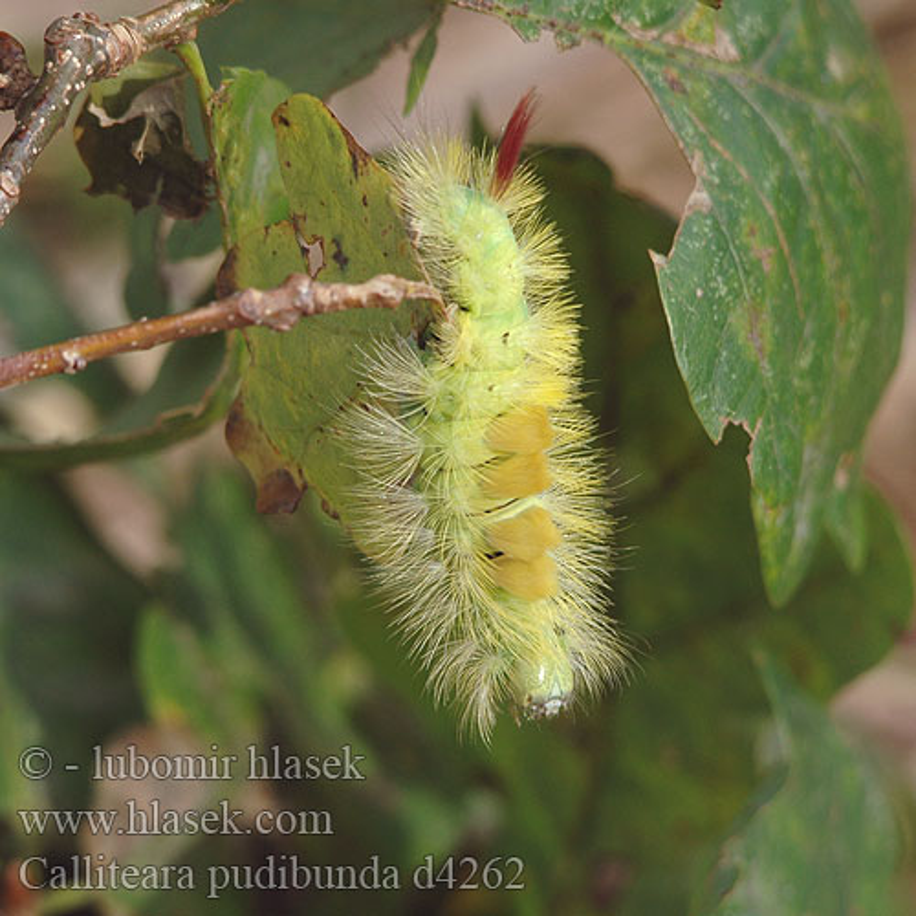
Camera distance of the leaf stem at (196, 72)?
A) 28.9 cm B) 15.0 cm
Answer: B)
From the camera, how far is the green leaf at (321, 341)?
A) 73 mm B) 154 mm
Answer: B)
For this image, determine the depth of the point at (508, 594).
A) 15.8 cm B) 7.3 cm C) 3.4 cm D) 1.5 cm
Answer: A)
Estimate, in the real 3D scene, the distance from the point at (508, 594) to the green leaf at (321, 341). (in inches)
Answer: 1.0 in.
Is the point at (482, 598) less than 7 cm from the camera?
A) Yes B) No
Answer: B)
